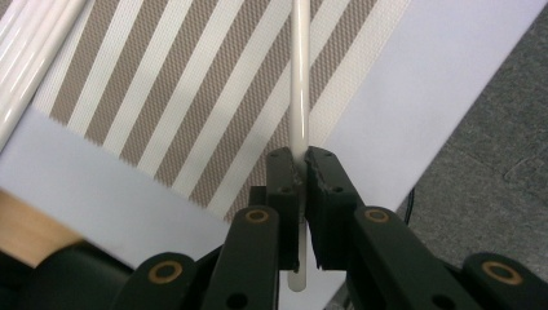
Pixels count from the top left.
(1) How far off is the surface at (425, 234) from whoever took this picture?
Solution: 32.6 in
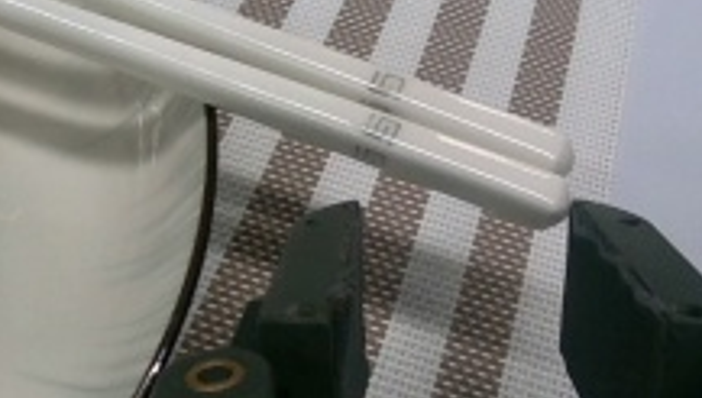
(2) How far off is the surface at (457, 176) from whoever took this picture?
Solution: 4.1 in
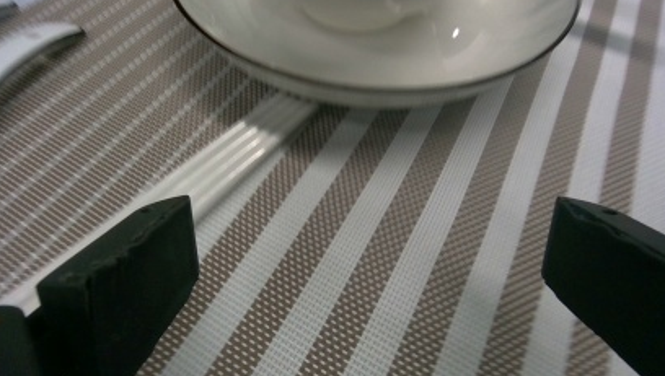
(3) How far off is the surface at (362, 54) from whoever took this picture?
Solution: 6.2 in
